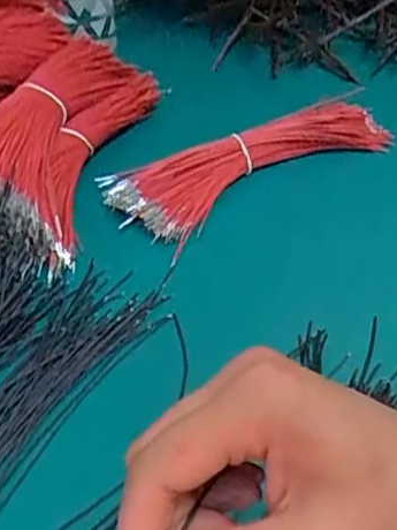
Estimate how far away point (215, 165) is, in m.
0.495
